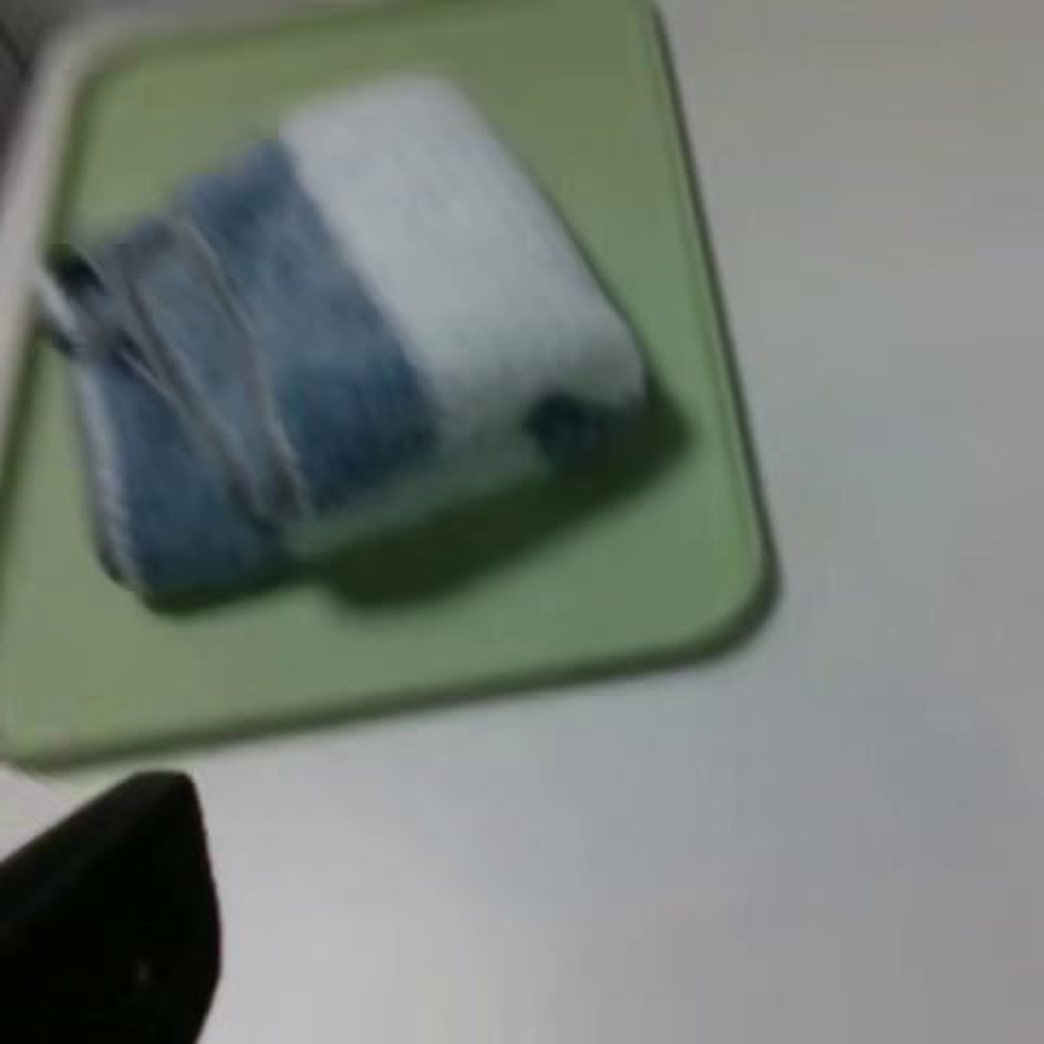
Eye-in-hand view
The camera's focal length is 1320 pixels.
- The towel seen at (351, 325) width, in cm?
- 16.9 cm
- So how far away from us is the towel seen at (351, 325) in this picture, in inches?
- 15.8 in
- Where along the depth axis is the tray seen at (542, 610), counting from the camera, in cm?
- 42.5 cm
